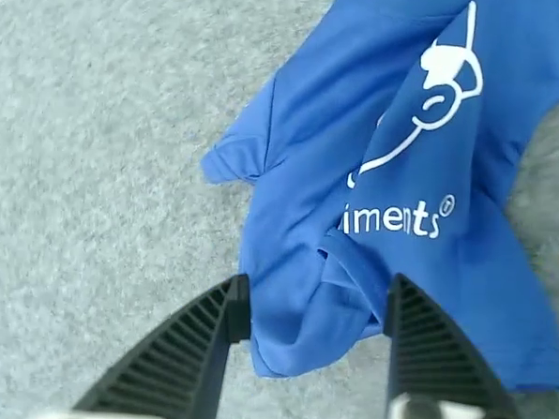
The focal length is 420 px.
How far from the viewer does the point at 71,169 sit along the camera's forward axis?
1.191 feet

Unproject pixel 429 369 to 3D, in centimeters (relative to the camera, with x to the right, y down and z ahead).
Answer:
(3.1, 3.3, 8.8)

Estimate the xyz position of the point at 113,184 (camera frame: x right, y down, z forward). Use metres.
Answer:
(-0.136, -0.021, 0.348)

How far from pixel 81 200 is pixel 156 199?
73 millimetres

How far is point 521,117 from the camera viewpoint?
250 mm

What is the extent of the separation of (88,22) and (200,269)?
0.244 meters

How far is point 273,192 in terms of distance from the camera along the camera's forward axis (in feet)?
0.861

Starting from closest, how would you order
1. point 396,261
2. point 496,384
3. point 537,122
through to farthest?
point 496,384
point 396,261
point 537,122

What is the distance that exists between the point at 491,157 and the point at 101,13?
33.5 centimetres

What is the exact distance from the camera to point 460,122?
0.772 feet

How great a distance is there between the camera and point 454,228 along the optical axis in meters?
0.228

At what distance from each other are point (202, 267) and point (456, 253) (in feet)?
0.580

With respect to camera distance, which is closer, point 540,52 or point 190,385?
point 190,385

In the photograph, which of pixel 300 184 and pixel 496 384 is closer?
pixel 496 384

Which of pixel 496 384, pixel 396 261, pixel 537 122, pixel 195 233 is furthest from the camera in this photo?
pixel 195 233

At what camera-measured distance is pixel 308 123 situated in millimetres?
264

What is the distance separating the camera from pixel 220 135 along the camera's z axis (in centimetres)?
32.2

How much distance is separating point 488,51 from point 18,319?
40.8 centimetres

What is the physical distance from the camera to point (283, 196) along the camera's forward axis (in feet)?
0.853

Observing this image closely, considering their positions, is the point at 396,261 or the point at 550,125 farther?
the point at 550,125

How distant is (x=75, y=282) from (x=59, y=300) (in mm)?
21

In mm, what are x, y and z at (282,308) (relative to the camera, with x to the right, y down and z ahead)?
(2, 59, 252)

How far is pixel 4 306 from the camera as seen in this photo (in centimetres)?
36.9
